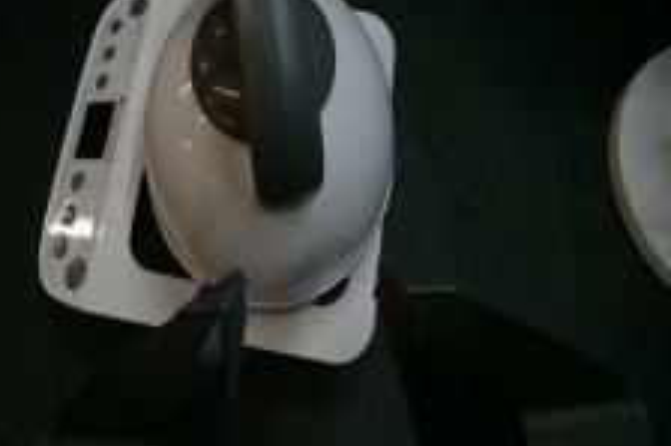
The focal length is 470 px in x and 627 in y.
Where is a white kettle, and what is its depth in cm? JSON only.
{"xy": [271, 136], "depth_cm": 15.1}
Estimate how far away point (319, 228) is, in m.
0.199
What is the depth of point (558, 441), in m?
0.070
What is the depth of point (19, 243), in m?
0.293
